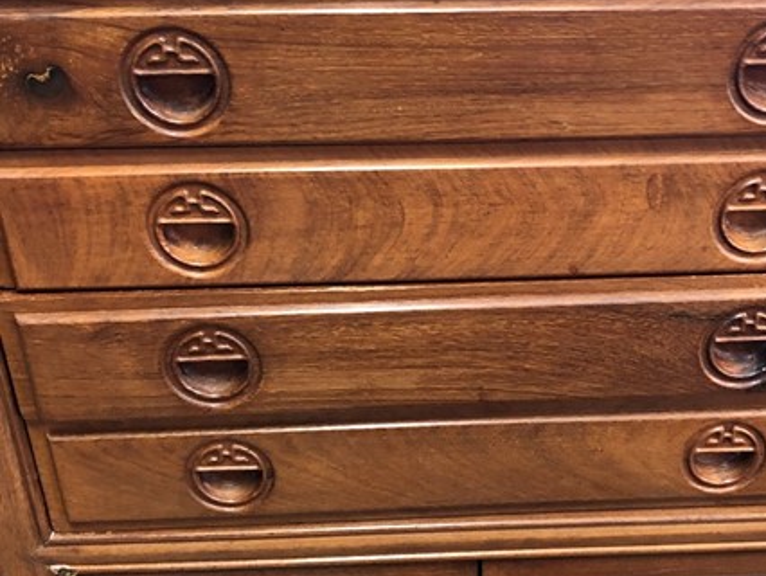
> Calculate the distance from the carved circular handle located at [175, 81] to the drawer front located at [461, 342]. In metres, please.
0.194
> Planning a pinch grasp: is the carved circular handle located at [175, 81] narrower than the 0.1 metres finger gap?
Yes
